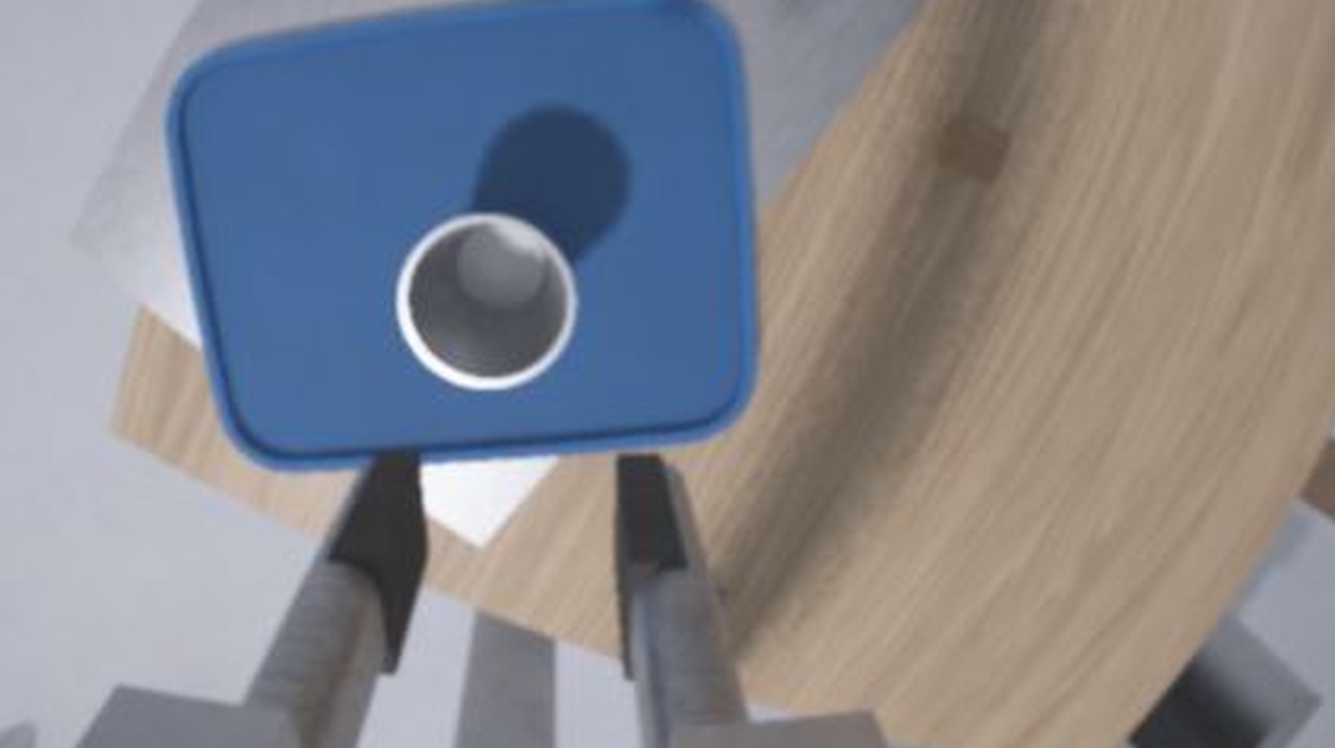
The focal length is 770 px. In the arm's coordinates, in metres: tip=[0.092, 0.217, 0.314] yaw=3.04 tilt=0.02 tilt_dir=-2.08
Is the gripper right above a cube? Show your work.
Cube: pixel (971, 147)
Where the gripper would land: (544, 266)
Gap right in the image ≈ 0.229 m
Gap up in the image ≈ 0.071 m
Image right, in the arm's axes = (cos(yaw), sin(yaw)) = (cos(3.04), sin(3.04)) = (-0.995, 0.101)
Image up, in the arm's axes = (-sin(yaw), cos(yaw)) = (-0.101, -0.995)
Move = gap right × image right + gap up × image up = 0.229 × (-0.995, 0.101) + 0.071 × (-0.101, -0.995) = (-0.235, -0.048) m
Target = tip + move = (0.092, 0.217) + (-0.235, -0.048) = (-0.143, 0.169) m
Length of the move = √((-0.235)² + (-0.048)²) = 0.240 m
Lined up (within 0.02 m)? 0.240 ≥ 0.02, so no
